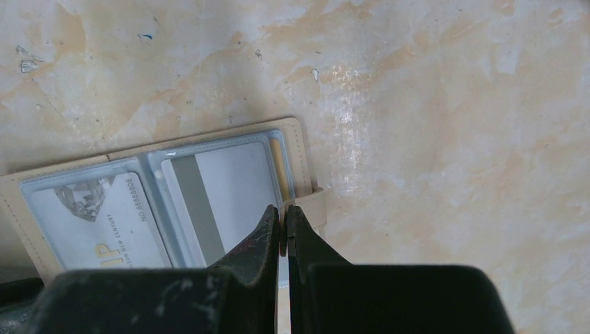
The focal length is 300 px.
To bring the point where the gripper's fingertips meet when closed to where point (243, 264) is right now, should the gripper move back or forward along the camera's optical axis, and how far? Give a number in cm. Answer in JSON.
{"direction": "back", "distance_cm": 7.1}

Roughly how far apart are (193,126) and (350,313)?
145mm

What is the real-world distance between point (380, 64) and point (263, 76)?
0.061m

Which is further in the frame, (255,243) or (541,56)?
(541,56)

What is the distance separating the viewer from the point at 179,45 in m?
0.146

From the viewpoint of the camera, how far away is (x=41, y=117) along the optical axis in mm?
150

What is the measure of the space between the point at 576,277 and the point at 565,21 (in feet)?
0.578

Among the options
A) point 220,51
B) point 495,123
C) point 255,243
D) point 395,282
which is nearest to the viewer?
point 395,282

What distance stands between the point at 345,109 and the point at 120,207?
0.133 metres

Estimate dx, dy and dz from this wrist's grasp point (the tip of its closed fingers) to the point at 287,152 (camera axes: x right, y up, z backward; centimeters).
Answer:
(0.0, 3.0, -1.6)

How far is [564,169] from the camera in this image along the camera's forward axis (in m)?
0.185

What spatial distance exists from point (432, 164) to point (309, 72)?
3.54 inches

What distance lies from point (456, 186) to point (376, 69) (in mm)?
88

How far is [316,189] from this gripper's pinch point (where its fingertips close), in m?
0.032

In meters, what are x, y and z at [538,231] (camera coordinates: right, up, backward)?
(0.163, -0.042, -0.198)

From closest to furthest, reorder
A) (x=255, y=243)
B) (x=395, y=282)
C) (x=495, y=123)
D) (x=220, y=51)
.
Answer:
1. (x=395, y=282)
2. (x=255, y=243)
3. (x=220, y=51)
4. (x=495, y=123)

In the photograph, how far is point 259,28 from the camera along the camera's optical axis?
0.479 feet

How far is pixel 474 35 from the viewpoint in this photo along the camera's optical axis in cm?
15.6

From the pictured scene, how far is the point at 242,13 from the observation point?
0.144 metres

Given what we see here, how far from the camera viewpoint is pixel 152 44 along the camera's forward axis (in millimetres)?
144

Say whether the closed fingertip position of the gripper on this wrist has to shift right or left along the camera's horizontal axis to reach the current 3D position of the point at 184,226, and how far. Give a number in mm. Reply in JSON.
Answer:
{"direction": "left", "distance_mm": 58}

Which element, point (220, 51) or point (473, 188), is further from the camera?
point (473, 188)

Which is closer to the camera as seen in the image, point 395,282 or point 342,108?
point 395,282

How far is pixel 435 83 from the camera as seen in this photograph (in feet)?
0.531

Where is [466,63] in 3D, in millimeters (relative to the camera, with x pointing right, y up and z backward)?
(92, 56, -160)

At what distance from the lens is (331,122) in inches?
6.44

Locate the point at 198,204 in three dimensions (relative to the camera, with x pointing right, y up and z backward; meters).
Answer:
(-0.053, -0.020, -0.166)
